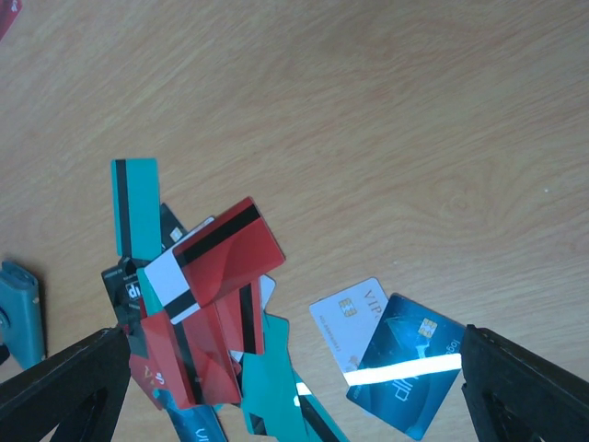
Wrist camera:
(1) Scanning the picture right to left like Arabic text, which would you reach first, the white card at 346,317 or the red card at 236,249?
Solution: the white card
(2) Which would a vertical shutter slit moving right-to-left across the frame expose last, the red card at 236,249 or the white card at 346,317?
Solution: the red card
